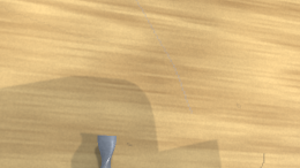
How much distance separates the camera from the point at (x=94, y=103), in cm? 17.5 centimetres
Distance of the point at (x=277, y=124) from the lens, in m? 0.195 metres
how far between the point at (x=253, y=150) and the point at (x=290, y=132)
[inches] 0.7 inches
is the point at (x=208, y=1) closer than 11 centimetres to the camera Nope
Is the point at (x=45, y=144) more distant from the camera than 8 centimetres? Yep
